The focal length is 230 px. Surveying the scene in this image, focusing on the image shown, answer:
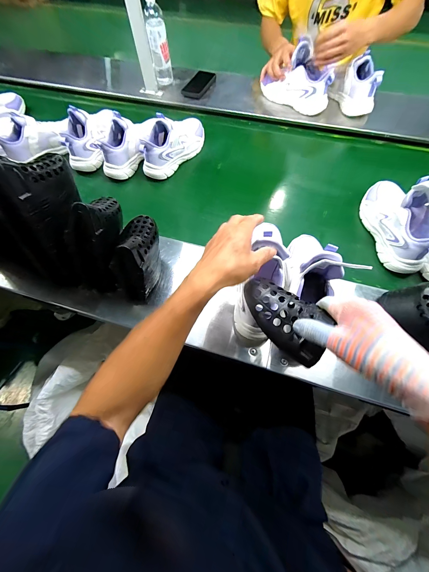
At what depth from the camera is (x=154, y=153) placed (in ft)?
2.097

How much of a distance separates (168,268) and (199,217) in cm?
23.1

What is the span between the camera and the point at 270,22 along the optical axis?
32.16 inches

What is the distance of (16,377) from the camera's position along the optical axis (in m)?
1.140

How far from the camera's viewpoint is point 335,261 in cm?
35.9

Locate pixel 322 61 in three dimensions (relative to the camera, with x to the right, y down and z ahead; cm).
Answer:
(31.5, -65.0, 66.1)

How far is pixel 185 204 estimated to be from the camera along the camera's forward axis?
697 mm

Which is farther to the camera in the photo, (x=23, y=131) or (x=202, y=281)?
(x=23, y=131)

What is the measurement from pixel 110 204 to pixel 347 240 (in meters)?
0.576

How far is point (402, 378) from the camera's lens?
0.685 feet

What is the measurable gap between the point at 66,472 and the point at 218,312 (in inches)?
18.15

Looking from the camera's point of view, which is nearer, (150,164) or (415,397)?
(415,397)

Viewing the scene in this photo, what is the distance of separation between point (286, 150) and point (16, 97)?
991 millimetres

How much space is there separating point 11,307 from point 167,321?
38.04 inches

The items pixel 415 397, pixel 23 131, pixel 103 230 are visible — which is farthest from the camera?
pixel 23 131

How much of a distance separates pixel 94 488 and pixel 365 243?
69.7 centimetres

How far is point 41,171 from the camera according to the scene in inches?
13.72

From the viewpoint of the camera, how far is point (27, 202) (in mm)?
336

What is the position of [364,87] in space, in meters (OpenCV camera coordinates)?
(0.455, -0.602, 0.690)

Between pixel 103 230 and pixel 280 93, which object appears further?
pixel 280 93

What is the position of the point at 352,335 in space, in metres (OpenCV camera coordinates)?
(0.145, 0.052, 0.239)

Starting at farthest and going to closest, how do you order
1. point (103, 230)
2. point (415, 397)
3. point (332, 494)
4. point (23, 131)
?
point (332, 494), point (23, 131), point (103, 230), point (415, 397)

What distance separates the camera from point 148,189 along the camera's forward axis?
702 millimetres
